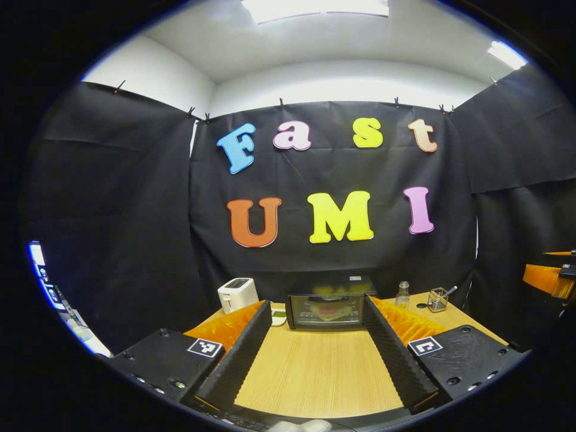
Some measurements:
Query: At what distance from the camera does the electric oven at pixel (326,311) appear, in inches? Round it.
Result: 23 in
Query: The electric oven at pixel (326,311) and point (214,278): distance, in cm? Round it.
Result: 74 cm
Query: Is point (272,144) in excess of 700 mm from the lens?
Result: yes
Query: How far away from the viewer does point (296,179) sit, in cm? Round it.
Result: 105 cm
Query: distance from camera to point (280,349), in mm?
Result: 494 mm
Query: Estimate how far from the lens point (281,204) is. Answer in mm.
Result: 1042 mm
